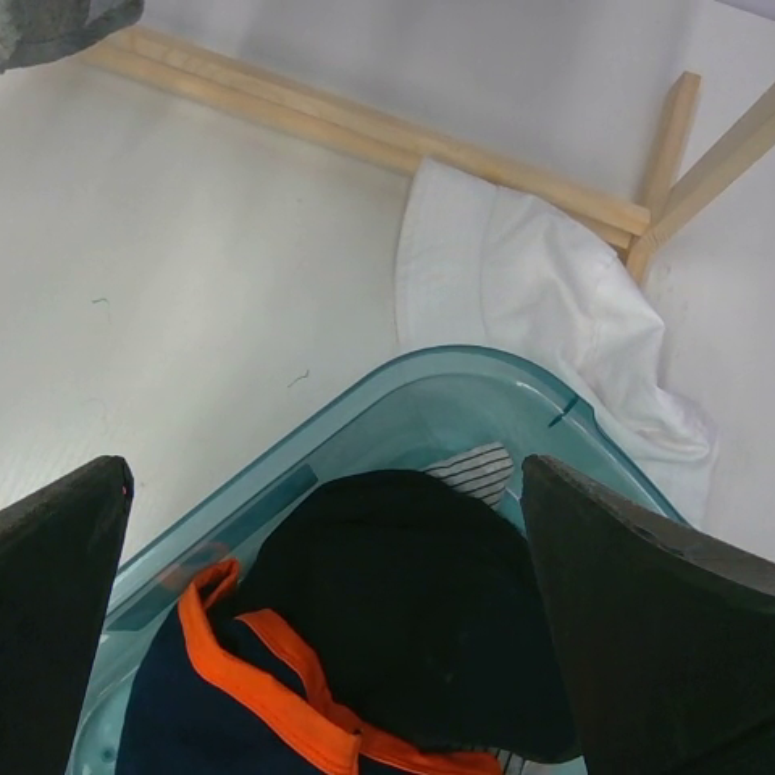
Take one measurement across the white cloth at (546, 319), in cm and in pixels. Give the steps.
Physical span ≈ 19.6 cm
Opposite edges: (400, 232), (701, 412)
Apparent span = sqrt((701 - 400)^2 + (412 - 232)^2) = 351 px
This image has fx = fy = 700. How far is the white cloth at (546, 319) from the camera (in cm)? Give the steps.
Distance from the camera = focal length * physical span / apparent span = 700 * 19.6 / 351 = 39.1 cm
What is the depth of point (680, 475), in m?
0.378
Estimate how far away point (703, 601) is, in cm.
7.7
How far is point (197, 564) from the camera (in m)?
0.353
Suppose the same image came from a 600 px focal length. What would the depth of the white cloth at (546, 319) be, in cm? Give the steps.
Distance from the camera = focal length * physical span / apparent span = 600 * 19.6 / 351 = 33.5 cm
